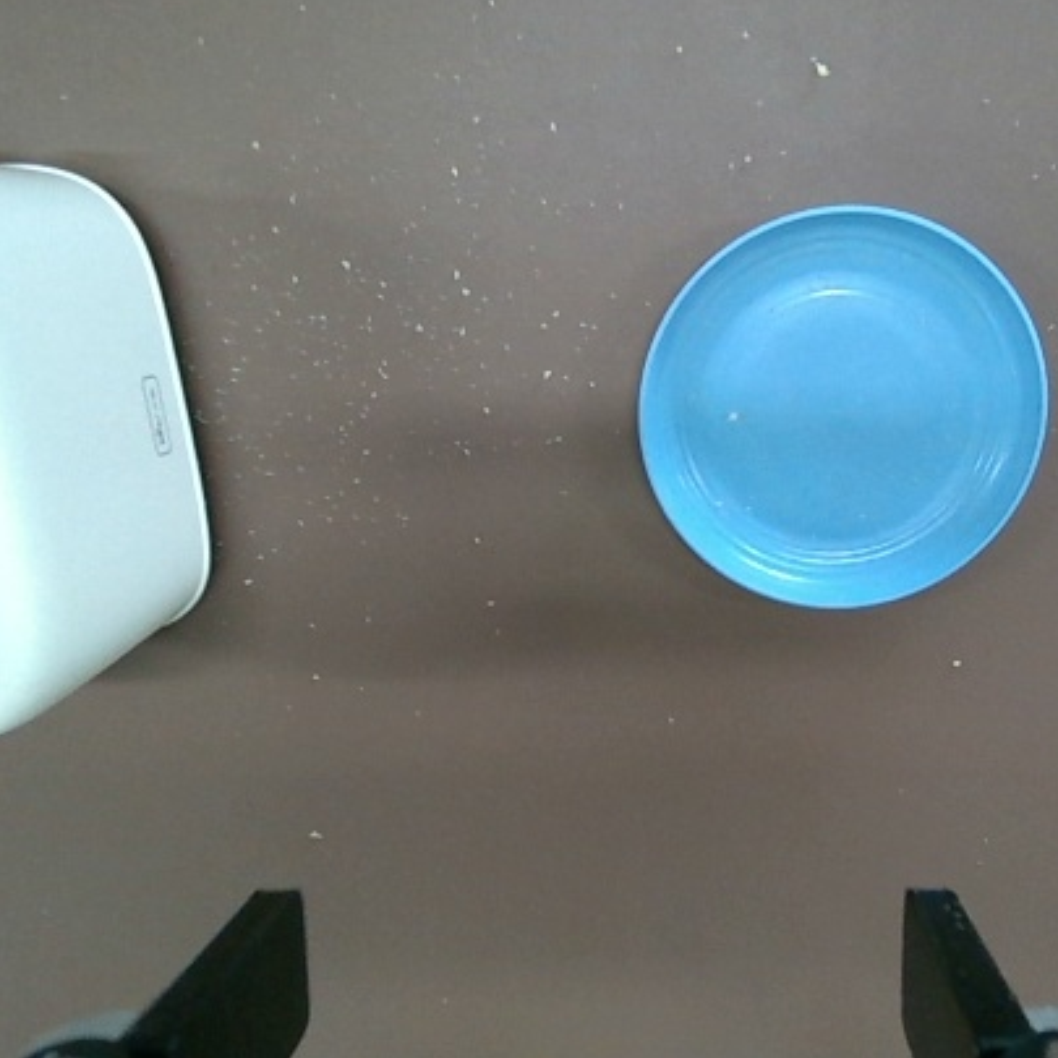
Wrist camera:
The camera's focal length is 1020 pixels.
Question: How wide is the blue plate, so I know how far to open the claw? Roughly is fine. Tell me briefly.
Answer: The blue plate is roughly 197 mm across.

Question: Tell me the distance from the camera to the white toaster. Roughly is fine. Use a full sentence.
Answer: The distance from the camera to the white toaster is 376 mm.

Question: If you measured straight from the white toaster at pixel x=16, y=505 to the blue plate at pixel x=847, y=372 with a ruler, what would you get? Roughly is fine. Use a full sentence.
Answer: The Euclidean distance from the white toaster at pixel x=16, y=505 to the blue plate at pixel x=847, y=372 measures 361 mm.

Question: distance from camera to the blue plate? Roughly is fine. Use a full sentence.
Answer: In camera coordinates, the blue plate has a depth of 501 mm.

